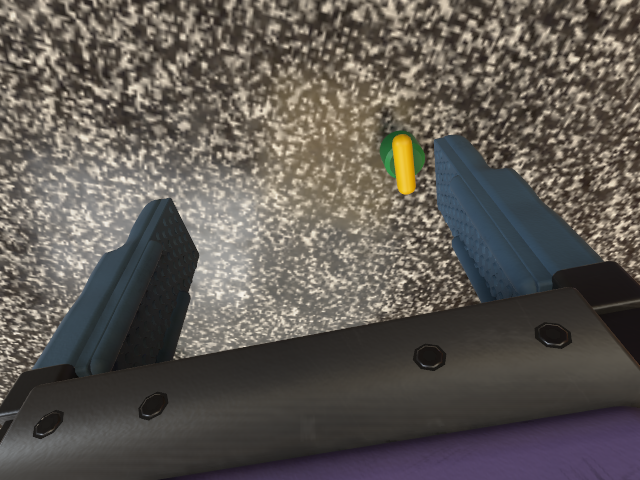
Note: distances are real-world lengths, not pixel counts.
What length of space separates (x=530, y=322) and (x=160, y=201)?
0.413ft

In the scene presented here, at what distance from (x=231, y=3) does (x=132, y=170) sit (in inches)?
7.61

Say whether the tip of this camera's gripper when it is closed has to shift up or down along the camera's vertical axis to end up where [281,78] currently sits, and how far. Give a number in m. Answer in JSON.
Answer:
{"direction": "up", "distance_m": 0.136}

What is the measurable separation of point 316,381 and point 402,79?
37.7 centimetres

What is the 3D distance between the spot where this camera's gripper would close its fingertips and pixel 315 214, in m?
0.318

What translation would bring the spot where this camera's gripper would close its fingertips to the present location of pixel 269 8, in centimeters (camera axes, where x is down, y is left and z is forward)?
(-18.1, 3.8, 19.3)

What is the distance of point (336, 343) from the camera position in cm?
6.6

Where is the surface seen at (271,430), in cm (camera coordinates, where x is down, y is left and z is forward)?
(2.6, 0.7, 5.6)

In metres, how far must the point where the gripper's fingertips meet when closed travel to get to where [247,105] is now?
0.274

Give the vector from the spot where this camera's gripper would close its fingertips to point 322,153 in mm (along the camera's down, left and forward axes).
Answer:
(-76, -7, 274)

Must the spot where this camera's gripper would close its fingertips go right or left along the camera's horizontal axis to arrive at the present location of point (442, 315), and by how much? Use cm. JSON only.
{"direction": "right", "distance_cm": 2.4}

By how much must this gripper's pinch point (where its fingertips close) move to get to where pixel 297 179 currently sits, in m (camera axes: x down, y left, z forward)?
(-0.051, 0.020, 0.290)

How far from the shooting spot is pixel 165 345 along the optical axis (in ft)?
0.395

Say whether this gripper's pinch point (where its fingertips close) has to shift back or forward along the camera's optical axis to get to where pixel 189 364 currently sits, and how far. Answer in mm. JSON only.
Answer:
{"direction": "back", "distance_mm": 84}

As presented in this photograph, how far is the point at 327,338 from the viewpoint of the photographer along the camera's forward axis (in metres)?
0.067

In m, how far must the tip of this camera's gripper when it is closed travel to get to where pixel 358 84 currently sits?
0.273

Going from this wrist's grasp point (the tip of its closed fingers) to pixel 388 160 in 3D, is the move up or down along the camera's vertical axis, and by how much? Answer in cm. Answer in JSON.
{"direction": "up", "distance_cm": 6.3}

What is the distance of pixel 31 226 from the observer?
458 millimetres

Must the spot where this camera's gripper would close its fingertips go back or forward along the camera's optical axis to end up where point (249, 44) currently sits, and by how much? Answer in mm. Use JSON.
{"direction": "forward", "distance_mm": 209}

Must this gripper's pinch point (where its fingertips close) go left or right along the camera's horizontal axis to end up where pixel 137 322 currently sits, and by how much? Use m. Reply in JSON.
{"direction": "left", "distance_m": 0.045}
